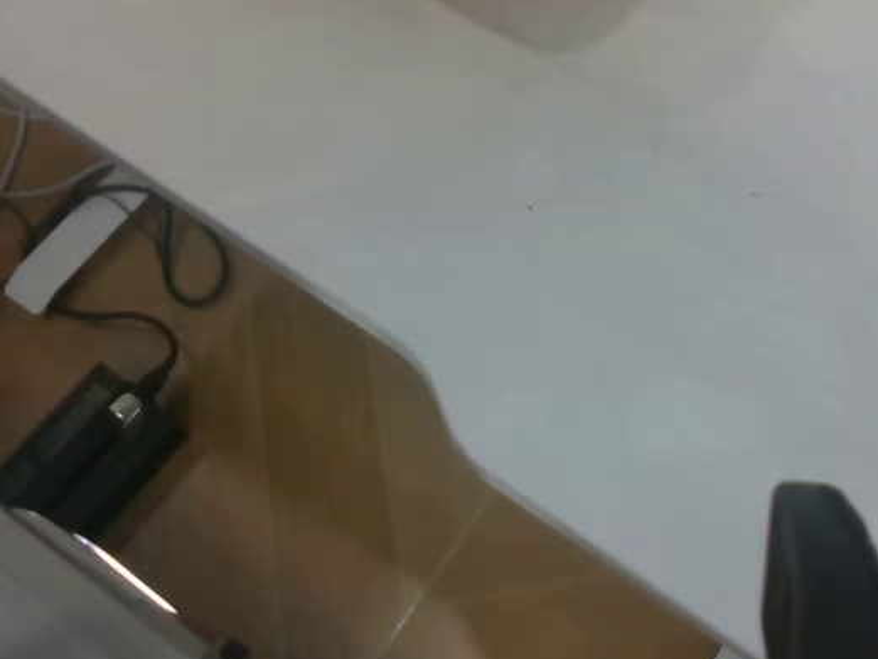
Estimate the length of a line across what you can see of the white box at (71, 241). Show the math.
Physical size ≈ 6.2 cm
Edge pixels: (55, 227), (89, 257)
Size in the image = sqrt((89 - 55)^2 + (257 - 227)^2) = 45 px
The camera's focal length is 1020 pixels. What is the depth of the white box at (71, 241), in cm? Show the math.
Depth = focal length * physical size / size in the image = 1020 * 6.2 / 45 = 140.5 cm
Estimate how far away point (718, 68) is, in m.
0.49
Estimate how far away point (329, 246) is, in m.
0.45
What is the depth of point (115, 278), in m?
1.37
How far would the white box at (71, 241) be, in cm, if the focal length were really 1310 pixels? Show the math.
Depth = focal length * physical size / size in the image = 1310 * 6.2 / 45 = 180.5 cm
